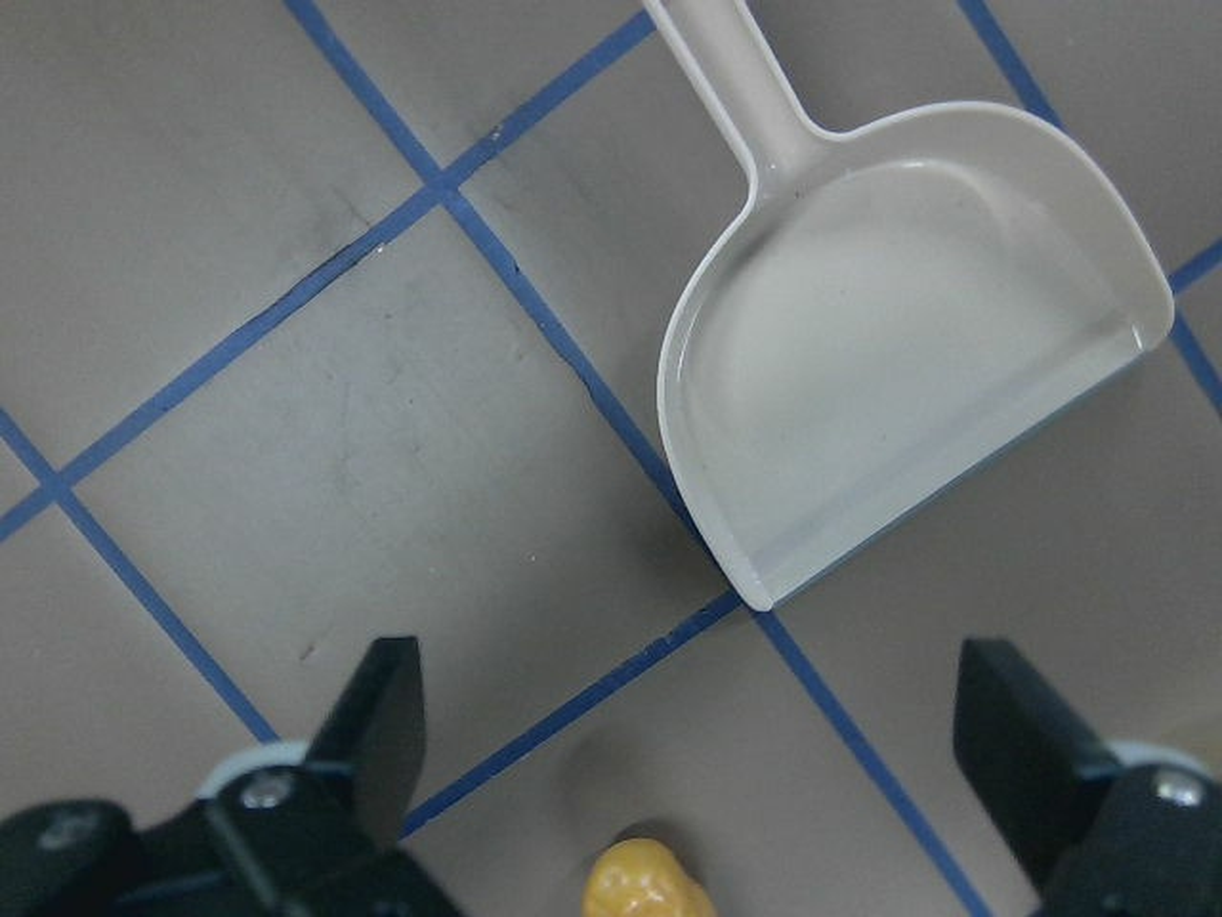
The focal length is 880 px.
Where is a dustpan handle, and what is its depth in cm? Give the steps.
Position in the image: (718, 46)
Endpoints: (703, 99), (774, 57)
Span in pixels = √((774 − 703)² + (99 − 57)²) = 82 px
Real span ≈ 3.6 cm
Depth = focal length × real span / span in pixels = 880 × 3.6 / 82 = 38.6 cm
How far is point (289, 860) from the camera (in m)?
0.089
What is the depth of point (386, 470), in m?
0.422
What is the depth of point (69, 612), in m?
0.426
